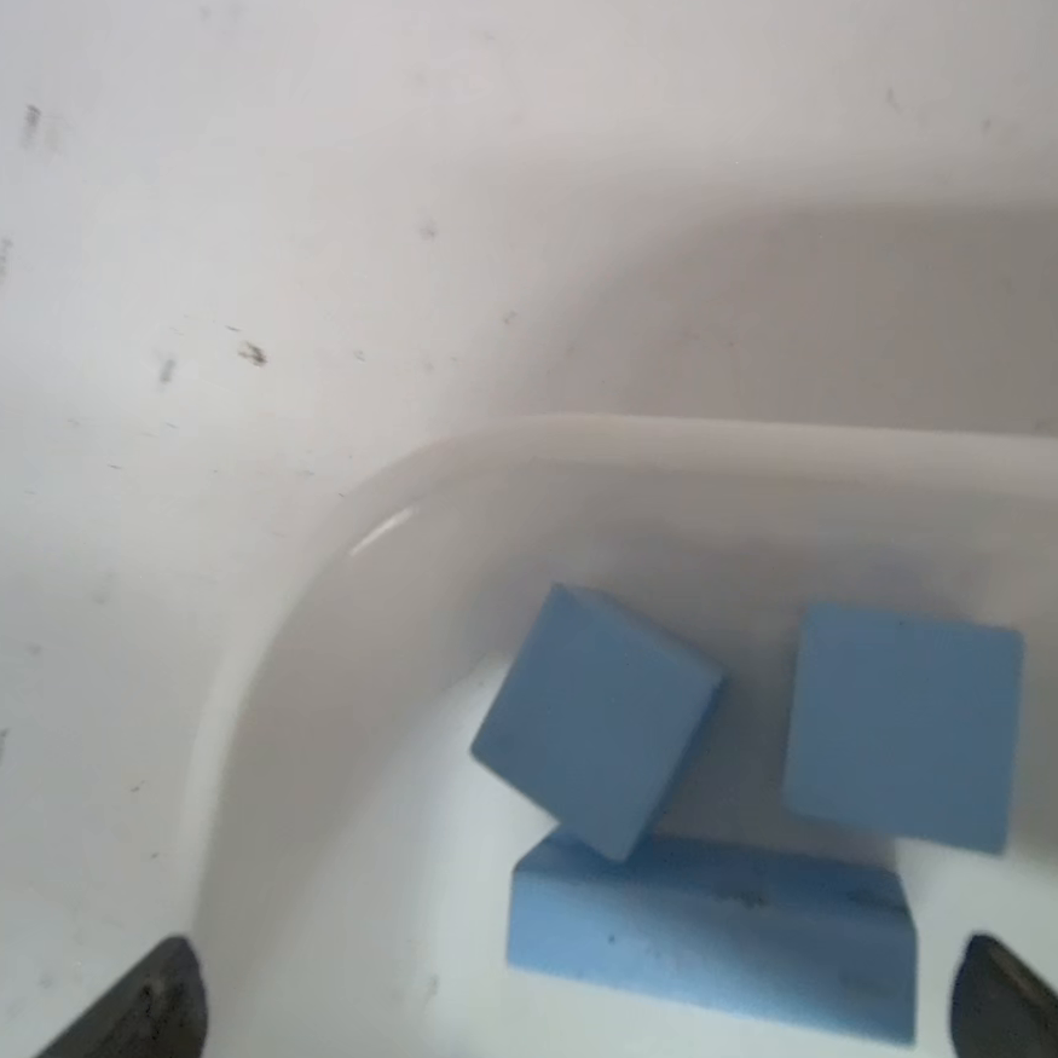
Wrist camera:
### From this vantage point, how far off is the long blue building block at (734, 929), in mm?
119 millimetres.

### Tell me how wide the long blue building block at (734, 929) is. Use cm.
2.4 centimetres.

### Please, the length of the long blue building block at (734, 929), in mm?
59 millimetres.

